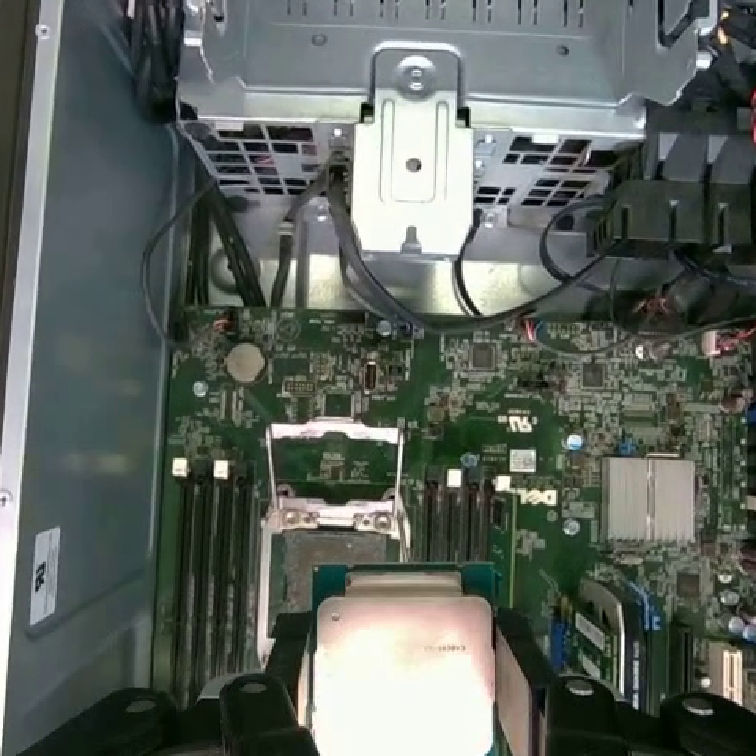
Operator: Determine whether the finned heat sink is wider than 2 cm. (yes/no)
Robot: Yes.
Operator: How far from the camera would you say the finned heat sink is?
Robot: 31.3 cm.
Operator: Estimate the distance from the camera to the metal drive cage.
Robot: 25.3 cm.
